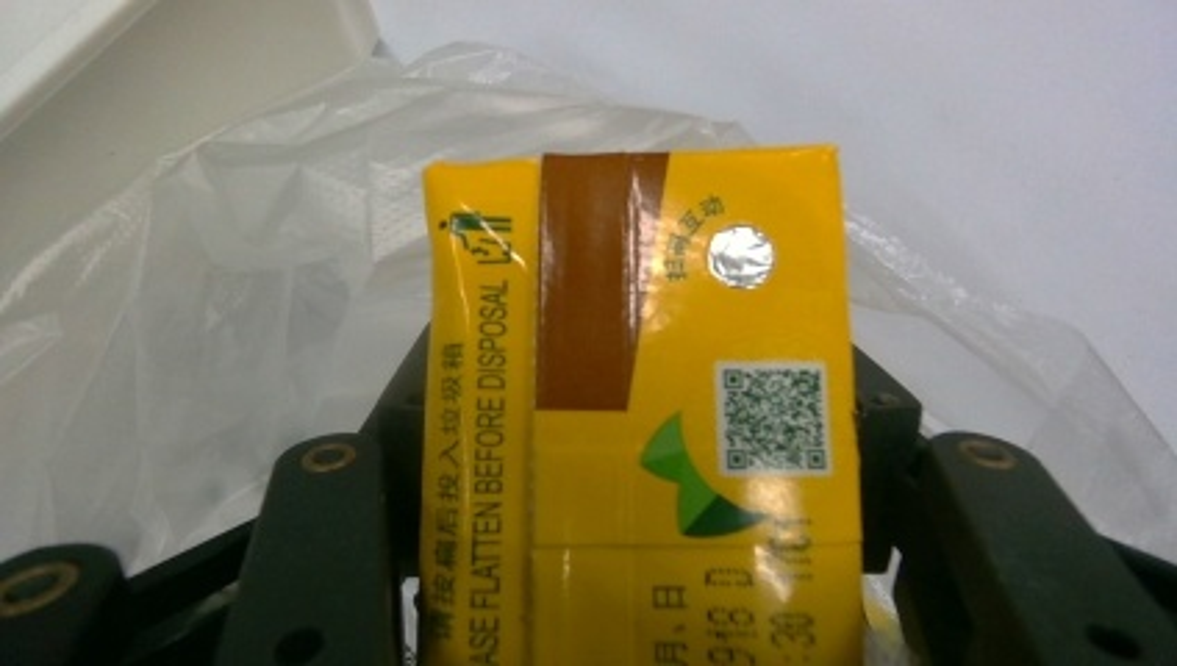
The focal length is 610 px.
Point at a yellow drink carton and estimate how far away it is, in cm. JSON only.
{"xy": [639, 417], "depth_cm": 6.5}
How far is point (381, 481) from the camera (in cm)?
6.9
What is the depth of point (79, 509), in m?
0.126
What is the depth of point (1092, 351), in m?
0.157
